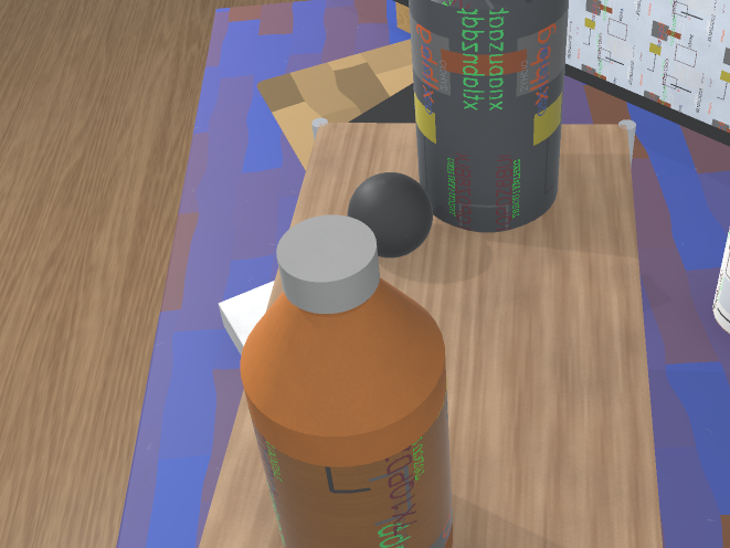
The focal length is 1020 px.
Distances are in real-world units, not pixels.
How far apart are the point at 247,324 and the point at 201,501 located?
14.7 centimetres

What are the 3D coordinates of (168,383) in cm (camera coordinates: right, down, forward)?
(-15.3, 8.6, 79.0)

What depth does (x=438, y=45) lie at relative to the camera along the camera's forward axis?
463 mm

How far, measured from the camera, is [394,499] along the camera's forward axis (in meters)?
0.34

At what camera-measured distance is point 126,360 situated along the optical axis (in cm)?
187.2

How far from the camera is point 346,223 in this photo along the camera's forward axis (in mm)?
310

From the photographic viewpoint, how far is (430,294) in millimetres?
505

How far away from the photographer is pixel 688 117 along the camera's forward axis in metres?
0.74

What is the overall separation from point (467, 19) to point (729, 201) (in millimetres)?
524

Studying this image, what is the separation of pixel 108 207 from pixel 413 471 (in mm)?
1975

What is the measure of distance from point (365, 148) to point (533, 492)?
25.3 cm

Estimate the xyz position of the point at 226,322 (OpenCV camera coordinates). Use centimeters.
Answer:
(-11.0, 3.8, 80.6)

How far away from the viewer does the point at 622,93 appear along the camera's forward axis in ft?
2.54

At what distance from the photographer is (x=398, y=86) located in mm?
1065

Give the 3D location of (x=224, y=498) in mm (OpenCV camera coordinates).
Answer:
(-59, 94, 427)

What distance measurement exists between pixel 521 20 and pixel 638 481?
7.94 inches

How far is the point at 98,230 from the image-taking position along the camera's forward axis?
215.6cm
